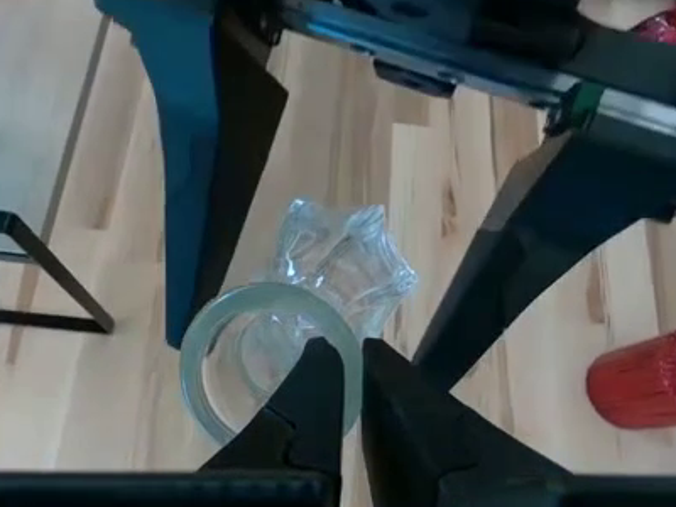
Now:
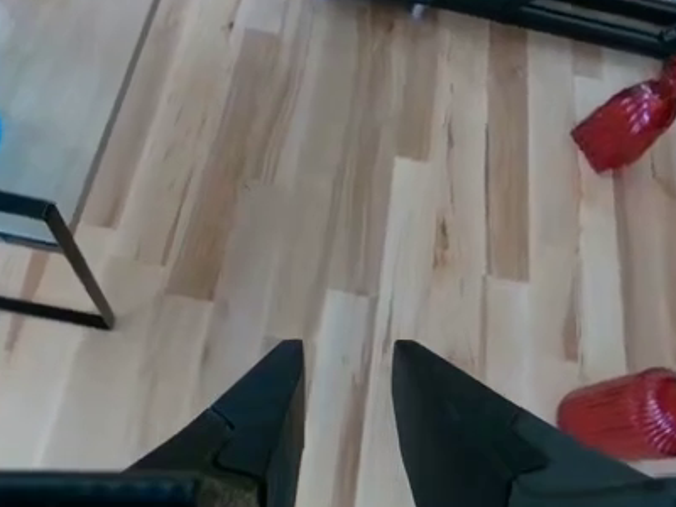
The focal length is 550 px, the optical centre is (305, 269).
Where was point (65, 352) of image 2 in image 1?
[66, 360]
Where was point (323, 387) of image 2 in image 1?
hidden
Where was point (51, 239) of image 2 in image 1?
[20, 250]
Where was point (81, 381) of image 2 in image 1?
[85, 388]
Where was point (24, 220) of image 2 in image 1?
out of view
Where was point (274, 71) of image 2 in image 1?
hidden
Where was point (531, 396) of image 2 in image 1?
[556, 361]
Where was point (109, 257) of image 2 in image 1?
[102, 260]
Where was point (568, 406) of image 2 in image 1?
[597, 371]
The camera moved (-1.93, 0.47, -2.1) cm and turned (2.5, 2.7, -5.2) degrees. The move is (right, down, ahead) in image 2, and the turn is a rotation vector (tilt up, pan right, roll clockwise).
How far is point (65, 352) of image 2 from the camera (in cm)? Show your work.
Same point in image 1: (66, 360)
Lens distortion: small
Corrected for the turn = (66, 360) rotated by (-2.5, -2.7, 5.2) degrees = (24, 363)
Shift in x = 24 - 65 = -41 px
Pixels from centre = 24 - 305 = -281 px
Depth = (focal length · move right - pixels from centre · move ahead) / shift = (550 · (-1.93) - (-281) · (-2.1)) / (-41) = (-1061.5 - 590.1) / (-41) = -1651.6 / (-41) = 40.3 cm
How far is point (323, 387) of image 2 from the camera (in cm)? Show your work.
Same point in image 1: hidden, so can't triangulate
Depth ≈ 42.3 cm
